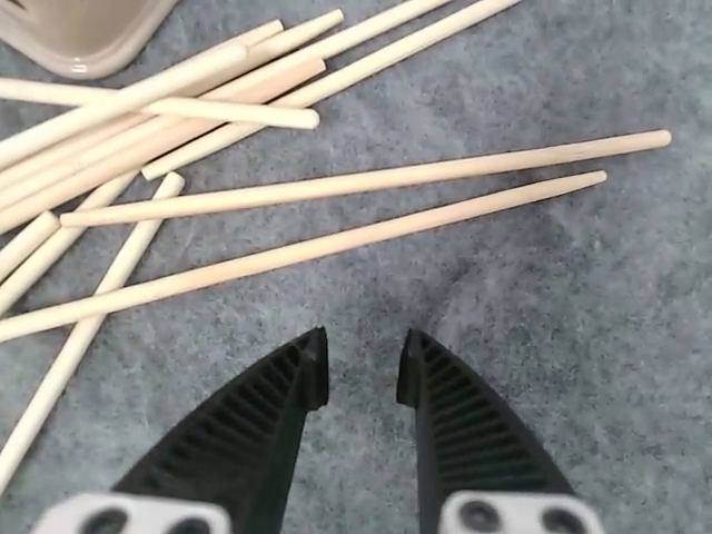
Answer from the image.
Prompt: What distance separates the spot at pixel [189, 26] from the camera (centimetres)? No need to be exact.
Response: 16

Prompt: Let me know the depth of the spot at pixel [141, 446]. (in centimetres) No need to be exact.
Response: 15

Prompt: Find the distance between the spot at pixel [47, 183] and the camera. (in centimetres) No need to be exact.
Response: 14

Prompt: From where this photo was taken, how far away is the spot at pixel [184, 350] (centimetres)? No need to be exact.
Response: 15

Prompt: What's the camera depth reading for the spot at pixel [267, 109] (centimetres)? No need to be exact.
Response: 15

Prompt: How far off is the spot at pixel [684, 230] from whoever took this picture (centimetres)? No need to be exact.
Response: 17

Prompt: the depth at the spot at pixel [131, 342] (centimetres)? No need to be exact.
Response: 15

